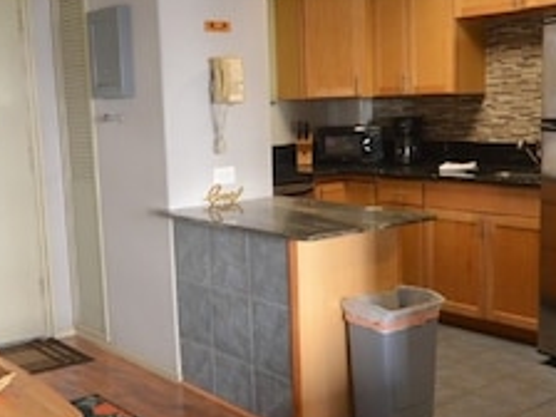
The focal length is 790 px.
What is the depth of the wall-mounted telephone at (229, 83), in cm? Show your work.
Edges: (227, 55), (227, 105)
True span parallel to the image plane ≈ 24.5 cm
Span in the image = 105 − 55 = 50 px
Distance = focal length × true span / span in the image = 790 × 24.5 / 50 = 387.1 cm
